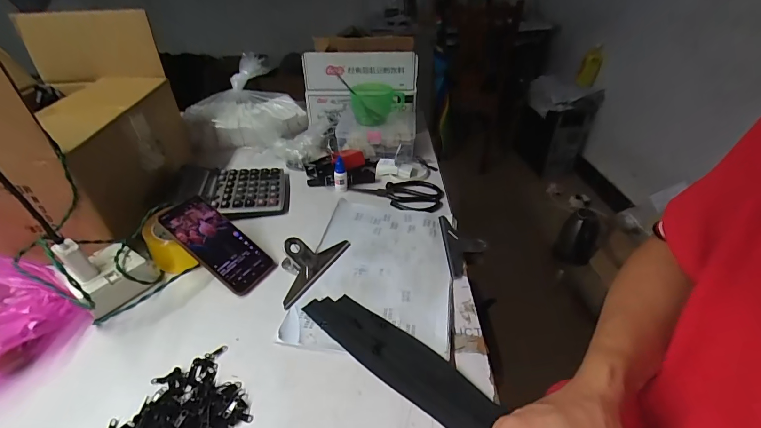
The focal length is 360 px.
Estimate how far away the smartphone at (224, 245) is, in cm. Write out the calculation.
Edges: (172, 206), (259, 282)
Real size across the line of sight ≈ 17.0 cm
Size in pixels = √((259 − 172)² + (282 − 206)²) = 116 px
Depth = focal length × real size / size in pixels = 360 × 17.0 / 116 = 52.8 cm
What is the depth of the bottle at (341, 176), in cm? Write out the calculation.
Edges: (339, 155), (341, 192)
Real size across the line of sight ≈ 7.1 cm
Size in pixels = √((341 − 339)² + (192 − 155)²) = 37 px
Depth = focal length × real size / size in pixels = 360 × 7.1 / 37 = 69.1 cm
